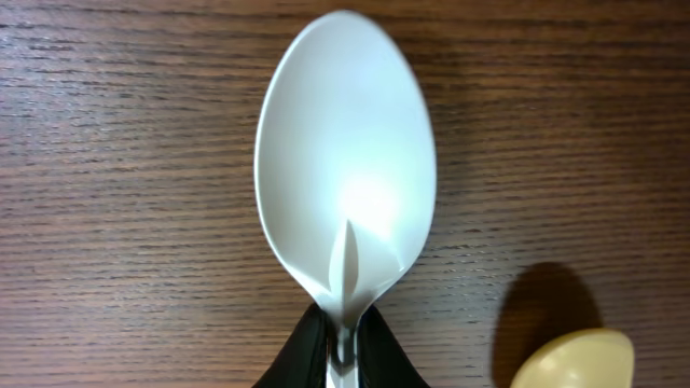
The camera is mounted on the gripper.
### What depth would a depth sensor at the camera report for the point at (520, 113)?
7.8 cm

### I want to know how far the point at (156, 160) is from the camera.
8.1 cm

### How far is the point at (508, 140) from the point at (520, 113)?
0.6 cm

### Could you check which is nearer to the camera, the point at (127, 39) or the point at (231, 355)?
The point at (127, 39)

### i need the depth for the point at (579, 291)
9.4 cm

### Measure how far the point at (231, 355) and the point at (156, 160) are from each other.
5.9 cm

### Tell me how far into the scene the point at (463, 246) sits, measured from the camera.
8.9 cm

